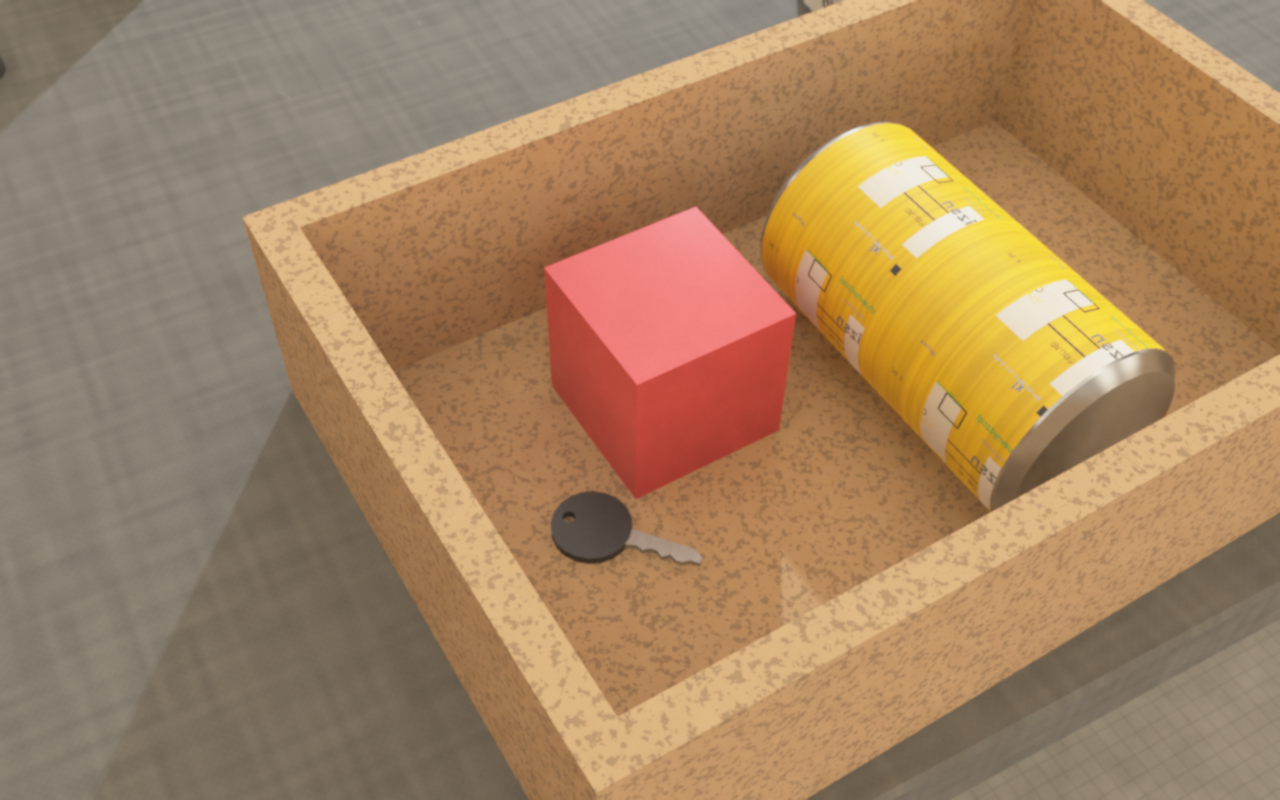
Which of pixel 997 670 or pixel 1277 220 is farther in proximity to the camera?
pixel 1277 220

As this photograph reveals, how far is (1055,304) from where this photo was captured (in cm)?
37.0

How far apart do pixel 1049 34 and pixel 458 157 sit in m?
0.226

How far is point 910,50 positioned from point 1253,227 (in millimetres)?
128

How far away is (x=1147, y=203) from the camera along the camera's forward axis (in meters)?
0.474

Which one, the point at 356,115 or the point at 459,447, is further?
the point at 356,115

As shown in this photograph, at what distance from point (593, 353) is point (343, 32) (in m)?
0.253

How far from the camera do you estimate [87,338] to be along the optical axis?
452 millimetres

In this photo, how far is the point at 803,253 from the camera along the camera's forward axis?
41.5 centimetres

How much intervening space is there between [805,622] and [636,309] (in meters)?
0.122

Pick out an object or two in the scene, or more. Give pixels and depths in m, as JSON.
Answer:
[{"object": "can", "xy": [959, 314], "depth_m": 0.376}]

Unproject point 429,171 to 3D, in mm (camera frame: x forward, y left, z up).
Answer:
(394, 62, 67)

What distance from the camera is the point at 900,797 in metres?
0.354

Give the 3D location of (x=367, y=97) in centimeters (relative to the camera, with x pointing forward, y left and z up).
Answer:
(53.8, 10.9, 12.1)

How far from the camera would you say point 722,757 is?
0.296 meters

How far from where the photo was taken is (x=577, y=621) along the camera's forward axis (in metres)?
0.379

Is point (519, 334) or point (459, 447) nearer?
point (459, 447)

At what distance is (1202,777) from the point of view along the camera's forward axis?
129.1 centimetres
